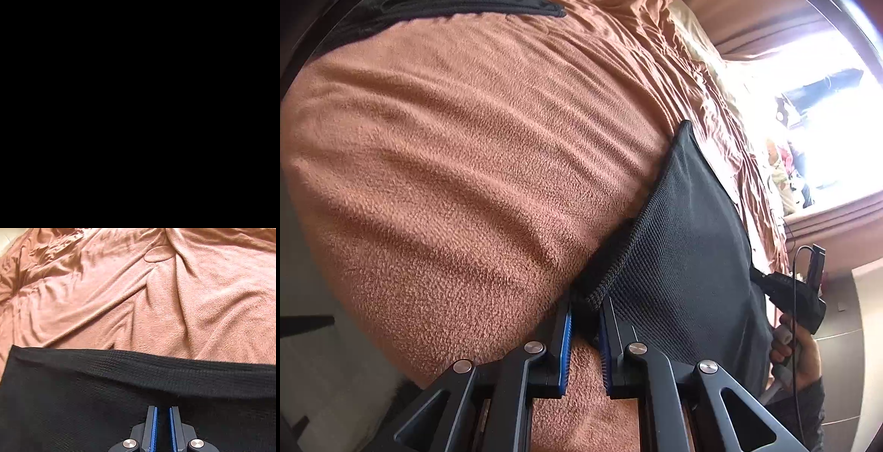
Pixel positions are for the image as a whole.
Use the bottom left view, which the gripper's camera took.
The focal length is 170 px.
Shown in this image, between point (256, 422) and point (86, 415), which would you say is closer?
point (256, 422)

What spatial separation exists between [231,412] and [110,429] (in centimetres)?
10.6

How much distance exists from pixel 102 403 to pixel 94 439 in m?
0.036

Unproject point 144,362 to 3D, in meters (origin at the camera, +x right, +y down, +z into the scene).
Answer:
(0.006, 0.020, 0.148)

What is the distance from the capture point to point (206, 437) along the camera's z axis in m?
0.109

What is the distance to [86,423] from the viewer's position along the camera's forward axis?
0.154 m

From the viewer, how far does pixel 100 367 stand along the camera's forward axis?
0.164m

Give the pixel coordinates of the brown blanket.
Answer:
(191, 294)

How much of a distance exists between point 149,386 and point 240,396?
0.240ft

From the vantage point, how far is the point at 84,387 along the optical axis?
0.169m

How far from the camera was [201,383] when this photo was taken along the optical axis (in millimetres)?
122

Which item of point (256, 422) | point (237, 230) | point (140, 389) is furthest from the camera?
point (237, 230)

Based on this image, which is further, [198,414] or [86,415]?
[86,415]

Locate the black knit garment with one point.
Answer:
[137, 403]

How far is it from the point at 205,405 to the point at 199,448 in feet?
0.181

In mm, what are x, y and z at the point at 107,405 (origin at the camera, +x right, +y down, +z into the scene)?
(-30, 60, 152)

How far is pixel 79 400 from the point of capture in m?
0.168

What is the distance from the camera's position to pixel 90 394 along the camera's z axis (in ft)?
0.538

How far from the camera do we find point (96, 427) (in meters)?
0.148
